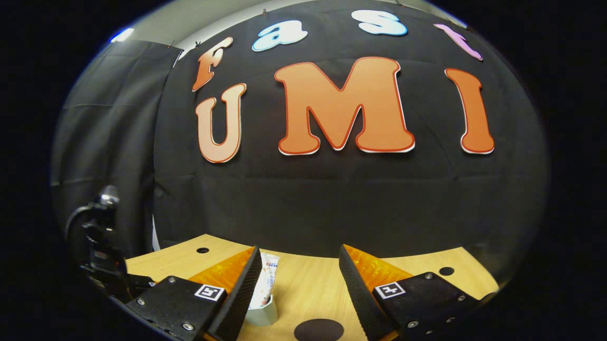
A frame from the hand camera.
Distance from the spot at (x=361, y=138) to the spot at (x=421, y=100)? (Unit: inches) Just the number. 8.2
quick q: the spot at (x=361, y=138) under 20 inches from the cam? Yes
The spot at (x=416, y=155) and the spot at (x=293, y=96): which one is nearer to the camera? spot at (x=416, y=155)
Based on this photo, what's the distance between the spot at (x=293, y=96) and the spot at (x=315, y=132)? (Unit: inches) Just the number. 5.4
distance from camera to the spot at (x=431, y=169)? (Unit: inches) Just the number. 13.0
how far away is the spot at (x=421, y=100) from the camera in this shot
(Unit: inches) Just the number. 12.4
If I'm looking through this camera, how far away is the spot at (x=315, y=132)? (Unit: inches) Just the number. 16.7
